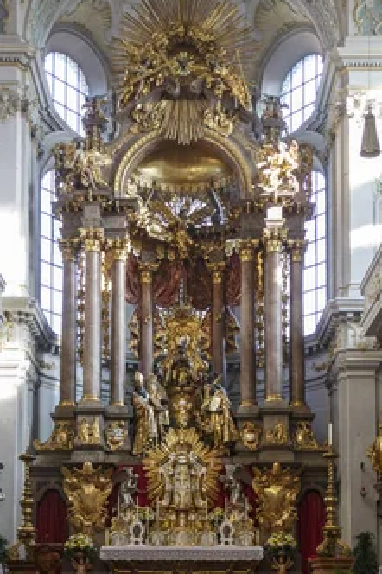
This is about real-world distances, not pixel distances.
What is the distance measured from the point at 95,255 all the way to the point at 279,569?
7044 mm

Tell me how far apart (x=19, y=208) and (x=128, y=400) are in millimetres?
4257

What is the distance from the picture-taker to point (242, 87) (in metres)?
28.5

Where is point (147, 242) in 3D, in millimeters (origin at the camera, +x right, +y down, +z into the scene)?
(-899, -915, 29381)

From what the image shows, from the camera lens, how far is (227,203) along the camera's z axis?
29.3 m

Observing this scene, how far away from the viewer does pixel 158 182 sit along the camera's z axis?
1163 inches

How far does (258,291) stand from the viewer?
27.9 metres

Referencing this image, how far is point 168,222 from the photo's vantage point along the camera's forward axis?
96.1 ft

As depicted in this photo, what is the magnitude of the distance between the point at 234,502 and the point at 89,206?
645cm

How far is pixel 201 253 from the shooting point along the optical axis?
29393mm

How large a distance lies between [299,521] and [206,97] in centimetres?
849

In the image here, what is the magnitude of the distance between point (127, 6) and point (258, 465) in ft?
36.1

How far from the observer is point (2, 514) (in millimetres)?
25023

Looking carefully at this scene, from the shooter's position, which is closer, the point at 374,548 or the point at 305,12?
the point at 374,548

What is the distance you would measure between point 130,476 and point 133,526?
4.21 ft

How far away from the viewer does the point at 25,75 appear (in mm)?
26789

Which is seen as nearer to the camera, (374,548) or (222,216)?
(374,548)

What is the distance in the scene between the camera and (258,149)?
91.3 feet

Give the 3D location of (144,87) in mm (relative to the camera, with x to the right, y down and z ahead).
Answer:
(-929, -3965, 28187)

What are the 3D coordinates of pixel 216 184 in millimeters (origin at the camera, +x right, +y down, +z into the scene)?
(538, -2137, 29464)
